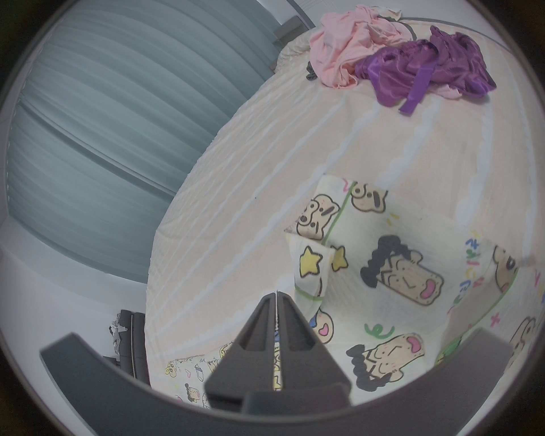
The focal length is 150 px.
Guess how far pixel (208, 154) is from the lens.
Answer:
68.2 cm
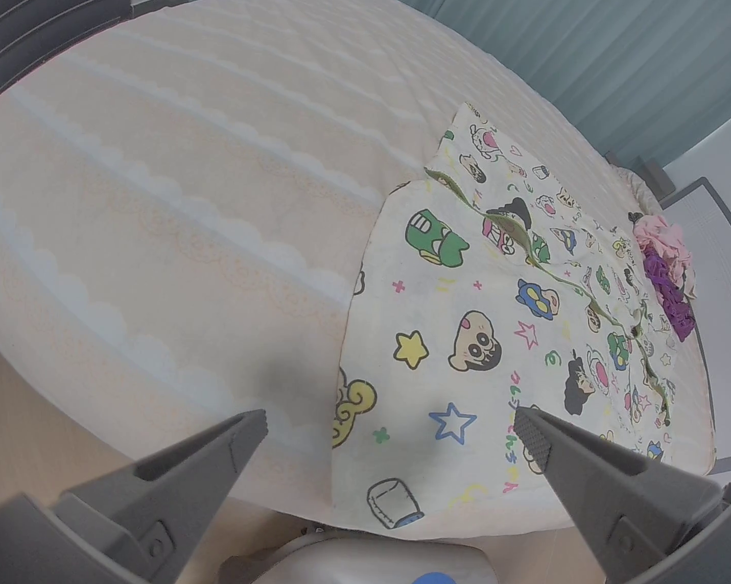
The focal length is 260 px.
Guess how far pixel (336, 263) is from the lens.
Answer:
15.7 cm
